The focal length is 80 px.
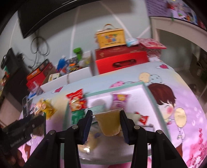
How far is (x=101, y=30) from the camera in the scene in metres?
0.461

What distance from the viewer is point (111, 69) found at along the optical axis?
0.456 metres

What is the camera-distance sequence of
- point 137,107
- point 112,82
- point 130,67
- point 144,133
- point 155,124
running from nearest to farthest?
point 144,133, point 155,124, point 137,107, point 112,82, point 130,67

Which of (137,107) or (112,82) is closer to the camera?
(137,107)

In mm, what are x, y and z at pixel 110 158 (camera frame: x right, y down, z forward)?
(15, 173, 149)

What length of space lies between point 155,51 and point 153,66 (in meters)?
0.261

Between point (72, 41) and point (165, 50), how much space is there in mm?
980

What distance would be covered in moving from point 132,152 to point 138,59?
0.475m

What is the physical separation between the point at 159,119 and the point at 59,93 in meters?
0.452

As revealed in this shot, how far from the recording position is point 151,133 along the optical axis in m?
0.066

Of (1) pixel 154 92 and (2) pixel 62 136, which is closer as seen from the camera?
(2) pixel 62 136

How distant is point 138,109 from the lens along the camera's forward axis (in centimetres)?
22.8

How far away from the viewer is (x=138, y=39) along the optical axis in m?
0.486

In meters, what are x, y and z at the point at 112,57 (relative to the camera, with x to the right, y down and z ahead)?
(0.046, -0.198, 0.427)

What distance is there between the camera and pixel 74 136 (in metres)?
0.063

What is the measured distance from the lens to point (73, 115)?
23.9cm

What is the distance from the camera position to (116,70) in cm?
39.9
